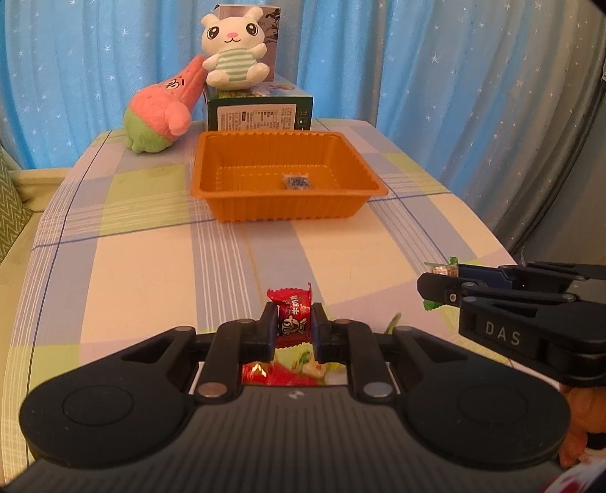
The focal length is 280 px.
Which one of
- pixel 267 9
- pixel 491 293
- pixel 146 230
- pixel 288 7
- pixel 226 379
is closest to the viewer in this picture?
pixel 226 379

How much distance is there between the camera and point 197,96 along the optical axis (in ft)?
1.771

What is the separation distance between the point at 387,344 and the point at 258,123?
0.488m

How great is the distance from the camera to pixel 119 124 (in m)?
0.771

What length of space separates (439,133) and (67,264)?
105.3 centimetres

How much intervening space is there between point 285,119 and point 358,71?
0.401m

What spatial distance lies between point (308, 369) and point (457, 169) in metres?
1.064

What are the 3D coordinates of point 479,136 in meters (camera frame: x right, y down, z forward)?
(0.707, -0.397, 0.869)

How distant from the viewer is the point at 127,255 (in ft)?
1.084

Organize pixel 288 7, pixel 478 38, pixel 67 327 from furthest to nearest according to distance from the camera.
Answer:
1. pixel 478 38
2. pixel 288 7
3. pixel 67 327

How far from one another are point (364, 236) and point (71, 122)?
1.120 meters

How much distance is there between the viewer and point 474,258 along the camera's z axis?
0.407 metres

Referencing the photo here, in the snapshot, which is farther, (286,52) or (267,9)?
(286,52)

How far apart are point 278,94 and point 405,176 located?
0.313 meters

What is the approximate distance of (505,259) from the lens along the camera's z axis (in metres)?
0.411

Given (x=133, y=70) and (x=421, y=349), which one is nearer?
(x=421, y=349)

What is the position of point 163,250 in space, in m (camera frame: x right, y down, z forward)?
(-0.174, 0.014, 0.346)

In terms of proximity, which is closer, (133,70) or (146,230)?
(146,230)

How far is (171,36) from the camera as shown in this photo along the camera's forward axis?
0.623 metres

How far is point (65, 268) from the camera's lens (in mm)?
293

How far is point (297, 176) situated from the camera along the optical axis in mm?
459

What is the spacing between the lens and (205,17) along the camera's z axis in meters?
0.417

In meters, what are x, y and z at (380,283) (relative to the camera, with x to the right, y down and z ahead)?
(0.109, 0.057, 0.352)
